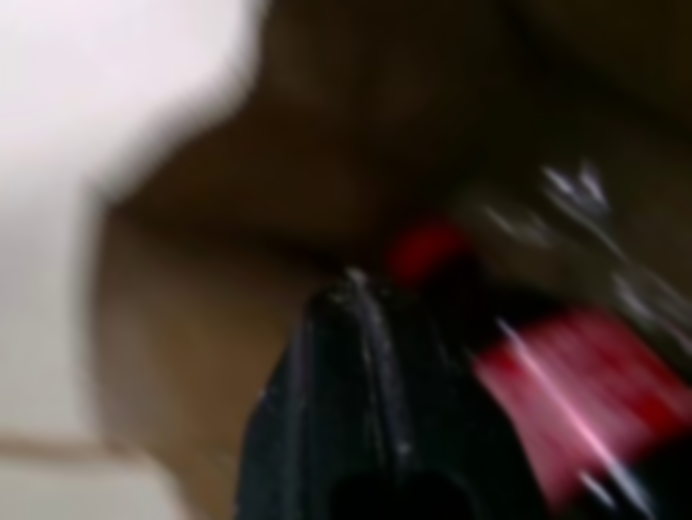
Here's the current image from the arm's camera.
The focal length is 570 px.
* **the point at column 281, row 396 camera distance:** 6.7 cm
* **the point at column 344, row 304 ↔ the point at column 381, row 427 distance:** 2.1 cm
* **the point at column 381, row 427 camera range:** 6.2 cm
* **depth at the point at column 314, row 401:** 6.3 cm
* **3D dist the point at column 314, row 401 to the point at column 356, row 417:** 0.5 cm
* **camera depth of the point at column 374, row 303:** 7.9 cm
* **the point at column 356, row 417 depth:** 6.2 cm
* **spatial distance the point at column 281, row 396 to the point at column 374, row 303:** 2.0 cm
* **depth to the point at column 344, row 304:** 7.9 cm
